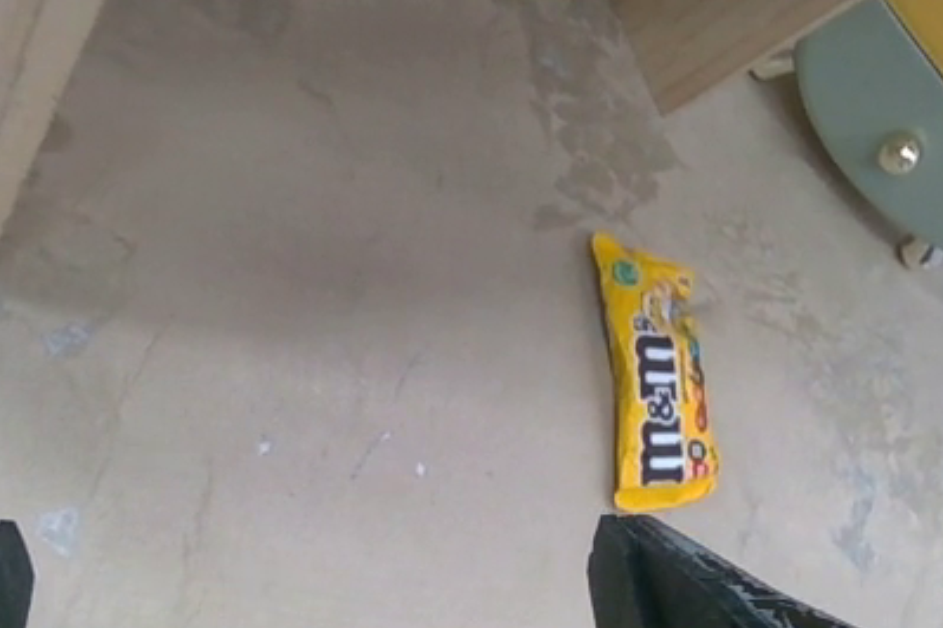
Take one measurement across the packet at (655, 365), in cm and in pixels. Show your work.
Physical size ≈ 12.1 cm
Edges: (645, 256), (669, 505)
Apparent size = √((669 - 645)² + (505 - 256)²) = 250 px
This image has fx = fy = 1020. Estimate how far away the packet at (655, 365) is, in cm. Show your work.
Depth = focal length · physical size / apparent size = 1020 · 12.1 / 250 = 49.4 cm
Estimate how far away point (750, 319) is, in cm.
54.7
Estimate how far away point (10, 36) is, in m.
0.221
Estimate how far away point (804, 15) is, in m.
0.470
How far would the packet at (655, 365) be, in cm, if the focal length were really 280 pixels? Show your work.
Depth = focal length · physical size / apparent size = 280 · 12.1 / 250 = 13.6 cm
